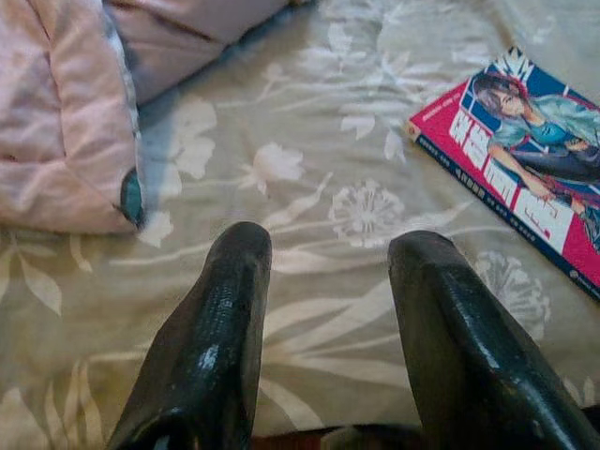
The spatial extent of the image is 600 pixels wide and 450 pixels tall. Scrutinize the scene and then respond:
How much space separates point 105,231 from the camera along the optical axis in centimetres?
26.5

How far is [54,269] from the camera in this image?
26.3cm

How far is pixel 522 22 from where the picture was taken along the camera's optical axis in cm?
41.2

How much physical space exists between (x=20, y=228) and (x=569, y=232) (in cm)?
40.1

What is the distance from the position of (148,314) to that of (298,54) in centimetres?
27.6

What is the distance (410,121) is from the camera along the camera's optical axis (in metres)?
0.33

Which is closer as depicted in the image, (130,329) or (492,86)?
(130,329)

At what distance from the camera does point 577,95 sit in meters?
0.35

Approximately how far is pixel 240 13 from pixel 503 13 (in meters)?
0.29

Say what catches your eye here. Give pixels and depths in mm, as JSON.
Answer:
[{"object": "comic book", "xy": [525, 151], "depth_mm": 320}]

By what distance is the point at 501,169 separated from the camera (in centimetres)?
31.2

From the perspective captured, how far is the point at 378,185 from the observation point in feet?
1.02

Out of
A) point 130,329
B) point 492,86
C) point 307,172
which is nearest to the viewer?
point 130,329

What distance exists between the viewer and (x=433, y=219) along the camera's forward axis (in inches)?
11.79

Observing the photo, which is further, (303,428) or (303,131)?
(303,131)

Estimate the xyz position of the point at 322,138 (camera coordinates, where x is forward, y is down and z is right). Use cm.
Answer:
(32.9, -7.6, 1.4)

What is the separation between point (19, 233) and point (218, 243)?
0.836 feet

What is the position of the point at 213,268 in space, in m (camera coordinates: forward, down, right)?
(0.076, 0.009, -0.019)
